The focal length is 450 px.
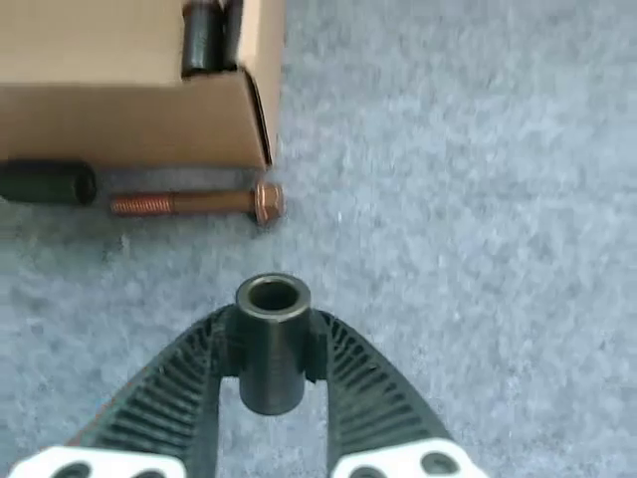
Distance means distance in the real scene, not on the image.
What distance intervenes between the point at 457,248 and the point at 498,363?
49mm

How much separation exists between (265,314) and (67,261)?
0.458ft

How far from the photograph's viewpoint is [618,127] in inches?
8.20

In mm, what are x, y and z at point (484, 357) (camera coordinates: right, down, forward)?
(63, 47, 178)

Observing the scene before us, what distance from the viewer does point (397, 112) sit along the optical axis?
0.708 ft

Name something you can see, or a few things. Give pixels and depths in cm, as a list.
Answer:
- dark sleeve [270,349]: 10.9 cm
- loose sleeve [45,183]: 19.3 cm

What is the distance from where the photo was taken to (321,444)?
170 mm

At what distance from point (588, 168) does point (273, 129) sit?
0.466 ft

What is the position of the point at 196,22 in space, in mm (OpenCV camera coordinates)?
(-61, -103, 214)

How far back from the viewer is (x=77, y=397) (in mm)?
181

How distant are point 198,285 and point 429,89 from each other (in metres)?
0.143

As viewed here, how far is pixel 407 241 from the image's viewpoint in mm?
195

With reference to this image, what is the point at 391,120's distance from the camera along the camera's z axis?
0.703 ft

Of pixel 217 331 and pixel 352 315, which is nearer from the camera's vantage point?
pixel 217 331

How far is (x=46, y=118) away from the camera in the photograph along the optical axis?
16.4cm

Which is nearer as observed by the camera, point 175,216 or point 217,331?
point 217,331

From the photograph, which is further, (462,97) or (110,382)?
(462,97)

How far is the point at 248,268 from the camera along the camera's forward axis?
0.639 ft
